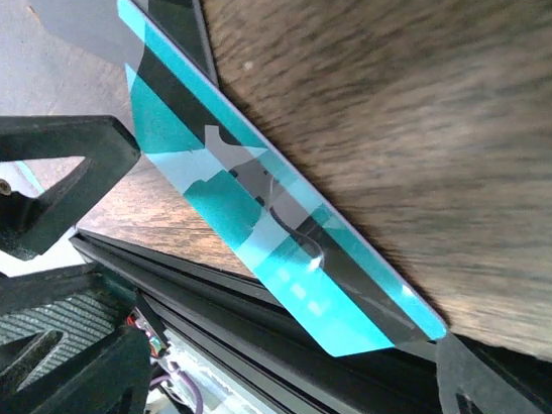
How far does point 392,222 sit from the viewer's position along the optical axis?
0.196 ft

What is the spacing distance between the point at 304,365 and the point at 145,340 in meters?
0.068

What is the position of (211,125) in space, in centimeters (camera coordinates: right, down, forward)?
(-1.3, -1.7, 8.1)

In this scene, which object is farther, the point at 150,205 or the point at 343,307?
the point at 150,205

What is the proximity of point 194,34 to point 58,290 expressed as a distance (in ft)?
0.184

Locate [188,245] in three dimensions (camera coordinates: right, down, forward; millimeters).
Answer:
(-33, 15, 151)

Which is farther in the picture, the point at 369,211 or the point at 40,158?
the point at 40,158

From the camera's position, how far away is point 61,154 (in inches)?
4.56

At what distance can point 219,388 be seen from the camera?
292 mm

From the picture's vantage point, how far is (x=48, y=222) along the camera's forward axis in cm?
13.6

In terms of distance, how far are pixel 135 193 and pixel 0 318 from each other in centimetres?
9.1

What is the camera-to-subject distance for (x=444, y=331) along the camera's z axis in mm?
65

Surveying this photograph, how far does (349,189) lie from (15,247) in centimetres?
13.5

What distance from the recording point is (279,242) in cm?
9.1

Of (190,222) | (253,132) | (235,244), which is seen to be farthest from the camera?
(190,222)

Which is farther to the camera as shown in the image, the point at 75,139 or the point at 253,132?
the point at 75,139

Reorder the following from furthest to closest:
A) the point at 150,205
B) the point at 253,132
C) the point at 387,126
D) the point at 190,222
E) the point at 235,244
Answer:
the point at 150,205
the point at 190,222
the point at 235,244
the point at 253,132
the point at 387,126

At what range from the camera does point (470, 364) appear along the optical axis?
0.239ft

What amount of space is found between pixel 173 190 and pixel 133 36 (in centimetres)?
5.3

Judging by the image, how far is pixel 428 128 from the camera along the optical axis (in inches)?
1.80

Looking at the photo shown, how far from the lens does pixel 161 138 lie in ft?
0.342

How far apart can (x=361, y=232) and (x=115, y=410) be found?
2.49 inches

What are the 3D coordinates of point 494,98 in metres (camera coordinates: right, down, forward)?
(0.022, -0.011, 0.038)
